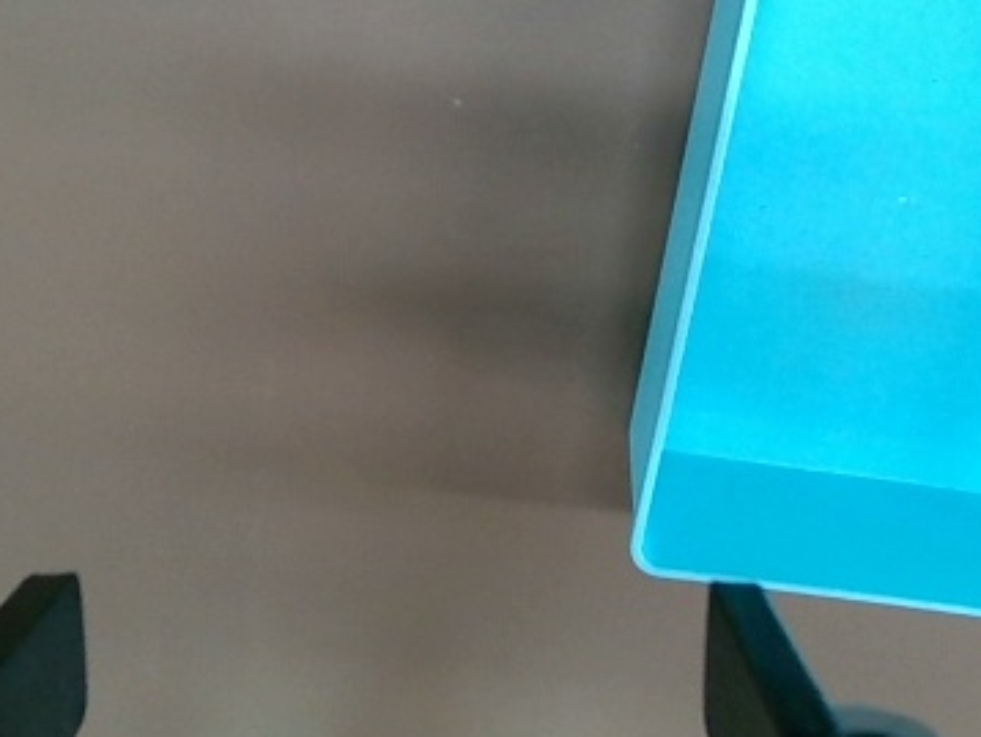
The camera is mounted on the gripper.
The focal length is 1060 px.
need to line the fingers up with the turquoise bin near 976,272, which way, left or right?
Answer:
right
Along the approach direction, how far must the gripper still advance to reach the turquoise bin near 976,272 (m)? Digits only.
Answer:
0.360
